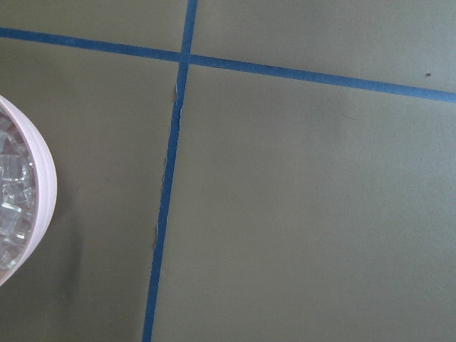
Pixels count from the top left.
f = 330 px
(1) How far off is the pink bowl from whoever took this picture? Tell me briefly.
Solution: Estimated at 26.9cm.
